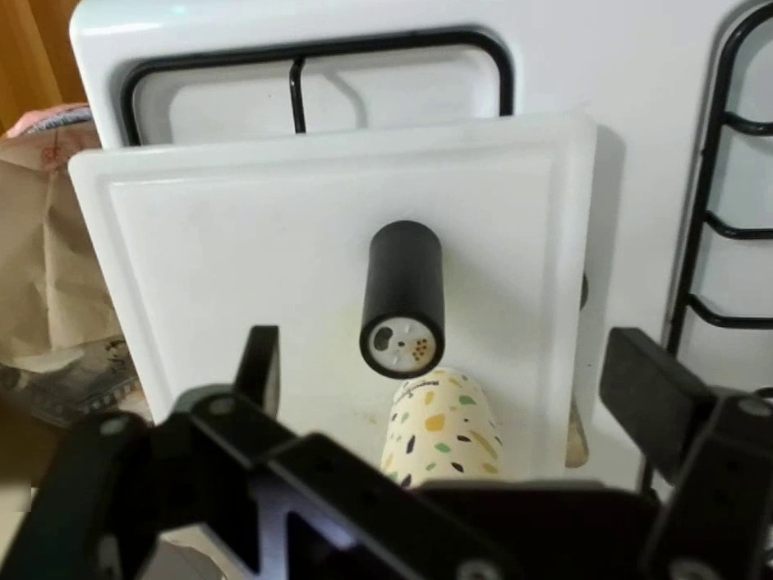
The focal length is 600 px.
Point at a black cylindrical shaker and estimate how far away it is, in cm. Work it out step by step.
Pixel: (404, 276)
Edges: (364, 299), (444, 299)
Apparent span = 444 − 364 = 80 px
Physical span ≈ 3.6 cm
Distance from the camera = focal length × physical span ÷ apparent span = 600 × 3.6 ÷ 80 = 27.0 cm
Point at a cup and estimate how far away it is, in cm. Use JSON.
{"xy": [440, 432], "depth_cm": 31.8}
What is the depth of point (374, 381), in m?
0.390
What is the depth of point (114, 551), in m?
0.084
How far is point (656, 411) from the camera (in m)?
0.134
